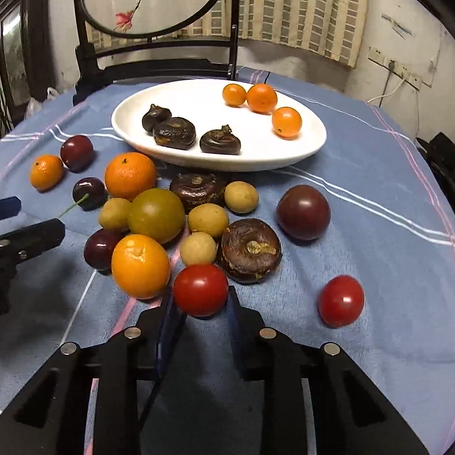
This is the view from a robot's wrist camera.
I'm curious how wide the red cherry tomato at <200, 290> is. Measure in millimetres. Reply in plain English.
Measured across, the red cherry tomato at <200, 290> comes to 29 mm.
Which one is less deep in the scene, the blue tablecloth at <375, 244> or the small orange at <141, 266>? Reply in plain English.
The blue tablecloth at <375, 244> and the small orange at <141, 266> differ in depth, and the closer of them is the small orange.
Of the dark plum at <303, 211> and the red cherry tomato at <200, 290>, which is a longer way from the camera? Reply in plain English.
Comparing the dark plum at <303, 211> with the red cherry tomato at <200, 290>, the object at greater depth is the dark plum.
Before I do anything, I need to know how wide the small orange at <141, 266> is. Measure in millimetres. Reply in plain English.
The real width of the small orange at <141, 266> is roughly 34 mm.
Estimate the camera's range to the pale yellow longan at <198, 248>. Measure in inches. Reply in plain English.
The pale yellow longan at <198, 248> sits 4.9 in from the camera.
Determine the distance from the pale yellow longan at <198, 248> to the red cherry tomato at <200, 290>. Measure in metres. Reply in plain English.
The segment joining the pale yellow longan at <198, 248> and the red cherry tomato at <200, 290> has a length of 0.029 m.
